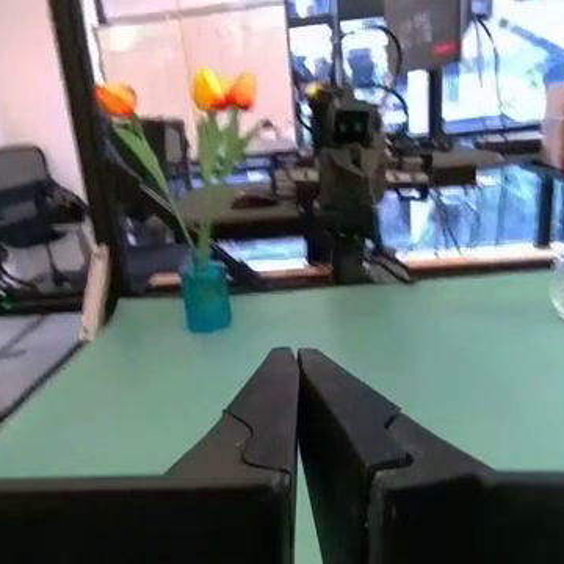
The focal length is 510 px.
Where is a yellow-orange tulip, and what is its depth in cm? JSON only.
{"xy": [209, 85], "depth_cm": 55.3}
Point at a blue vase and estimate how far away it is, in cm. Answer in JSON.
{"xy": [202, 274], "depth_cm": 66.1}
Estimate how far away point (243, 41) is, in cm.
310.2
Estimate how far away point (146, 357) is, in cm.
62.1
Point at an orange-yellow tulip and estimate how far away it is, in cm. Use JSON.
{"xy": [115, 94], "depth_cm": 52.9}
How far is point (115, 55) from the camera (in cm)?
313.6
